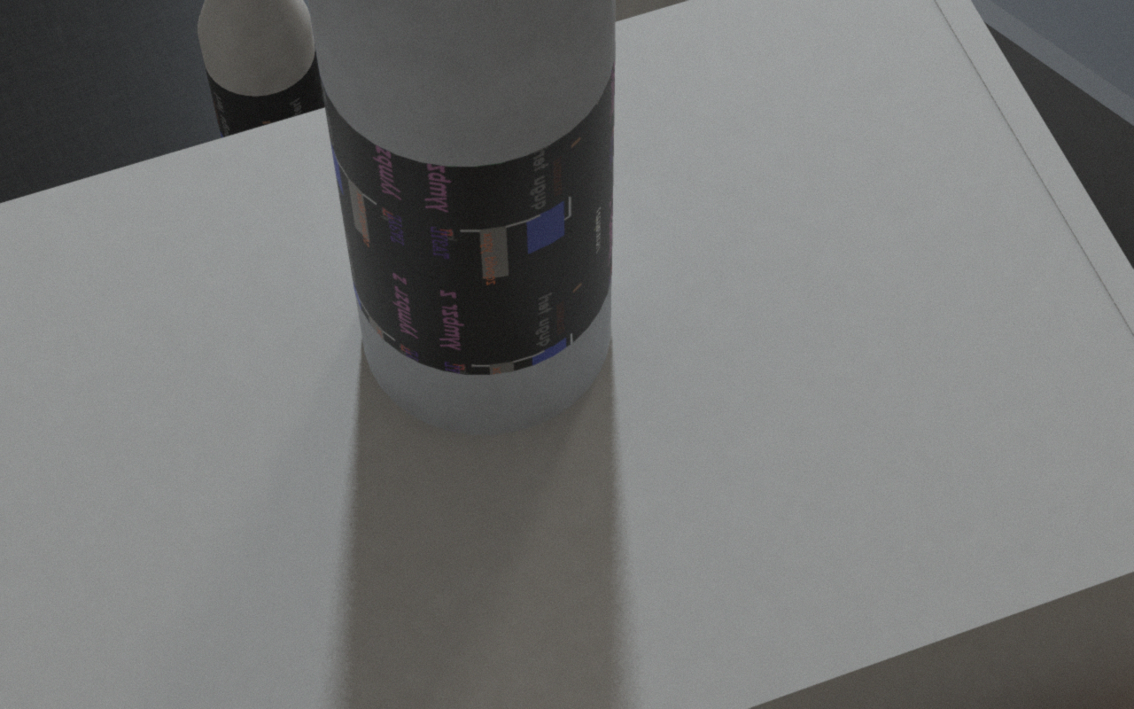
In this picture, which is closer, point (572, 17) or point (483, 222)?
point (572, 17)

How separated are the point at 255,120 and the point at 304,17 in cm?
6.6

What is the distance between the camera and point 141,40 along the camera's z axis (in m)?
1.382

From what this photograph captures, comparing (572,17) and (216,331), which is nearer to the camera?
(572,17)

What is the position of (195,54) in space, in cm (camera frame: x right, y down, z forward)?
(-22.4, -18.1, 137.5)

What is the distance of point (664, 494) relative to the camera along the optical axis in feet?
2.526

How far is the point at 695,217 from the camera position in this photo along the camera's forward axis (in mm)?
830

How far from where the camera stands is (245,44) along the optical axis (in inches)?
46.63

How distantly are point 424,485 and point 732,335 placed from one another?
122 millimetres

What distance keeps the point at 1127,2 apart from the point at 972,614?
2.419 feet

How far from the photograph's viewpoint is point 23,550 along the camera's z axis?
2.497 ft

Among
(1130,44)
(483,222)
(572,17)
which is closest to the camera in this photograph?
(572,17)

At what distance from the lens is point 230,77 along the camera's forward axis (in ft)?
3.948

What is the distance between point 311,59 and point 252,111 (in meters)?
0.042

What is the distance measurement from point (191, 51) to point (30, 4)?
4.28 inches

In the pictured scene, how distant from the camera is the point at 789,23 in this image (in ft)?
2.877

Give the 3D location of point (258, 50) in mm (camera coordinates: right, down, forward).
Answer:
(-161, -158, 1187)

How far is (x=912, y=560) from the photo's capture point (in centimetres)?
75.6

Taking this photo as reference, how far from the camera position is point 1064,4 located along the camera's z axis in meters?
1.386

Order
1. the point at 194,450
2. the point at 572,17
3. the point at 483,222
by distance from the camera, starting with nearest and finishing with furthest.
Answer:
the point at 572,17 < the point at 483,222 < the point at 194,450

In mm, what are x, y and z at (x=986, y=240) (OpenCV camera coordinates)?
(151, -41, 823)

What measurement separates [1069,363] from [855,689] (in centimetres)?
14.1

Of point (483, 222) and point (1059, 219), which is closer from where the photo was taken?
point (483, 222)
